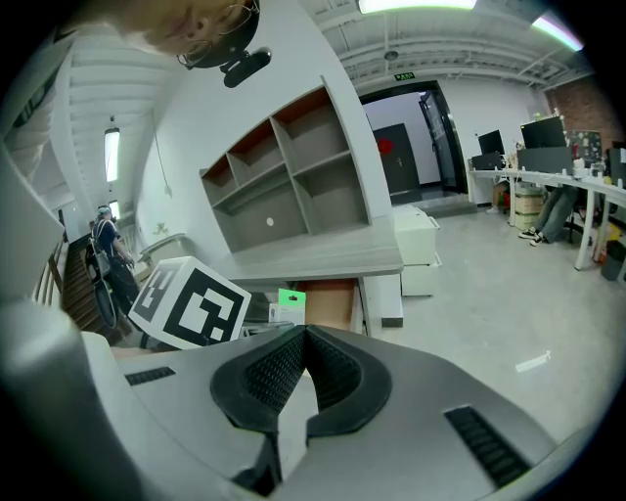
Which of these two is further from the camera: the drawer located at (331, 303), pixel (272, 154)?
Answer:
pixel (272, 154)
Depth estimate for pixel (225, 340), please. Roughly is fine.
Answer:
10 centimetres
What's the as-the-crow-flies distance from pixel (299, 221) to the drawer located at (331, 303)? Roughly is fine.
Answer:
49 centimetres
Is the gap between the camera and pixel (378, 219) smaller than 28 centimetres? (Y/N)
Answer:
N
